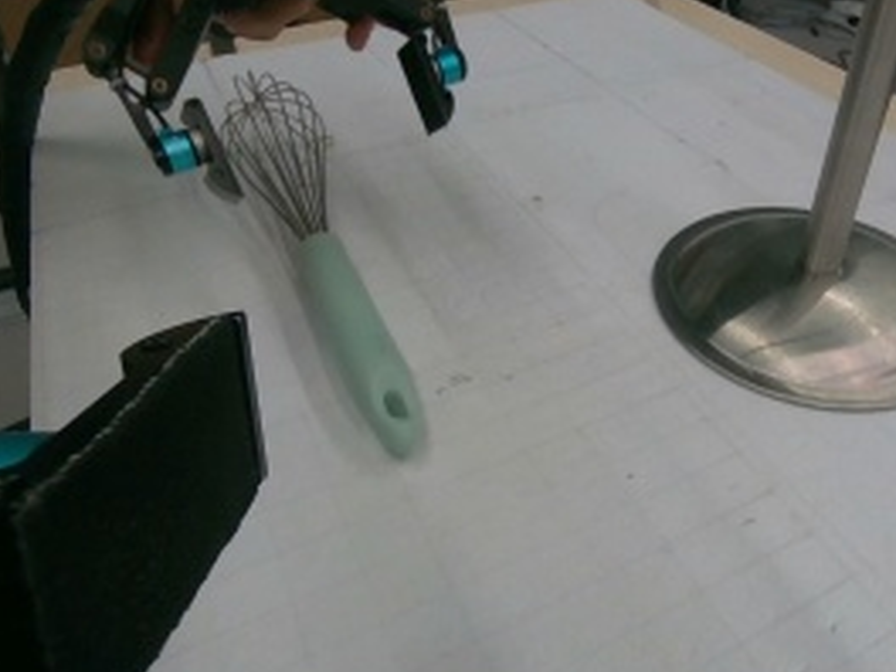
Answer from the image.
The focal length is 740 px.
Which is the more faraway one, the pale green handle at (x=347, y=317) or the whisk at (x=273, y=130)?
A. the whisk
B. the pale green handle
A

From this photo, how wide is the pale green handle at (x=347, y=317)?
2.3cm

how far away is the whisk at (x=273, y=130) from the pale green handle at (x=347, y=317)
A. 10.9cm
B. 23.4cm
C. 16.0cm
B

